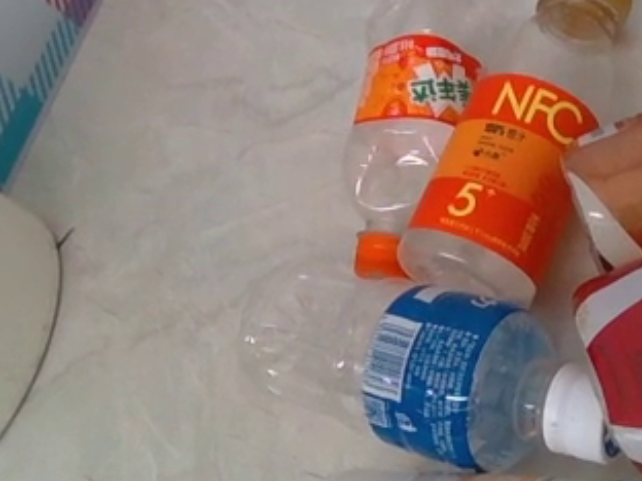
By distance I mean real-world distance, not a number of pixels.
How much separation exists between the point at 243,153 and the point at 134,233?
0.093 m

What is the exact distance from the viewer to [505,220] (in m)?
0.301

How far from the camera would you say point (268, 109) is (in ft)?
1.661

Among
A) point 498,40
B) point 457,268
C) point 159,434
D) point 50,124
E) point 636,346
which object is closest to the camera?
point 636,346

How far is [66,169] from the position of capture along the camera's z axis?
62.3 cm

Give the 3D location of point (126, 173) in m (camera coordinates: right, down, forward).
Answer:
(-0.134, -0.047, 0.571)

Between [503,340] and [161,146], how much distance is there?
0.342 meters

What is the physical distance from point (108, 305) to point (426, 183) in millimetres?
250

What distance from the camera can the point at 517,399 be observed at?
10.92 inches

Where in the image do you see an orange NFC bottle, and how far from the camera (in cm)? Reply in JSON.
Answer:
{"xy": [505, 173], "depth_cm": 30.6}

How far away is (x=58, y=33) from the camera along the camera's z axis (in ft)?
2.587

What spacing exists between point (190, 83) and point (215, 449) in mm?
271

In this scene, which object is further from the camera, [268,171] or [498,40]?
[268,171]

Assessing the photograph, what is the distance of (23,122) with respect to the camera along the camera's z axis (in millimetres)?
765

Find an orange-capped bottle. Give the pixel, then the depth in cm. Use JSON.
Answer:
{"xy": [422, 99], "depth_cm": 36.1}

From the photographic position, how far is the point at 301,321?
40.3 centimetres

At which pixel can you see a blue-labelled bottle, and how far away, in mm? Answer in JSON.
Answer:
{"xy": [451, 368], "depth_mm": 277}

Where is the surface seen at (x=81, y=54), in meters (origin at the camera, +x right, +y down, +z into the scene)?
(-0.202, -0.158, 0.694)

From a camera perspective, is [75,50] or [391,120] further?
[75,50]

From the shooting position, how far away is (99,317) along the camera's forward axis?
0.517 meters
